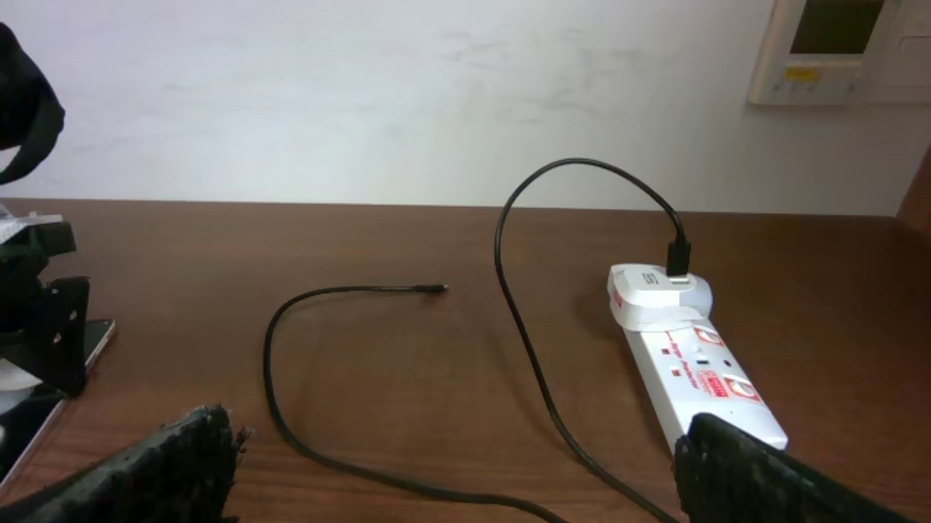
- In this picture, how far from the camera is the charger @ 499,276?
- approximately 47.7 centimetres
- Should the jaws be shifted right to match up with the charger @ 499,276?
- yes
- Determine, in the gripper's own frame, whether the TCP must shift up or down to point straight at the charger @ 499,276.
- down
